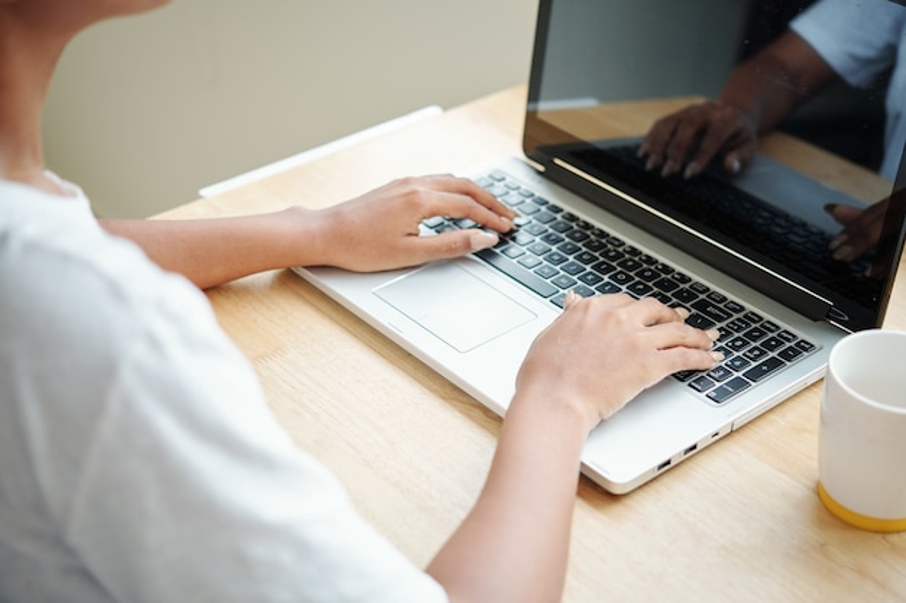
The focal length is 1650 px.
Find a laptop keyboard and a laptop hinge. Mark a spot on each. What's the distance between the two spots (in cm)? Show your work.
Laptop keyboard: at (636, 275), depth ~ 124.5 cm
Laptop hinge: at (691, 242), depth ~ 126.1 cm
Offset in the image plane ~ 5.1 cm
Depth offset = 126.1 - 124.5 = 1.6 cm
Straight-line distance = sqrt(offset in the image plane**2 + depth offset**2) = sqrt(5.1**2 + 1.6**2) = 5.3 cm
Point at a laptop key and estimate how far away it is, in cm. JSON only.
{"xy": [517, 272], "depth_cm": 124.9}
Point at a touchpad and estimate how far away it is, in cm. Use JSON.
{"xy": [455, 305], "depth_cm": 121.2}
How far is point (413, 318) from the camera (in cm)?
119.8
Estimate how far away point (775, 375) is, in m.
1.148
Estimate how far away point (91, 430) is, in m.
0.843
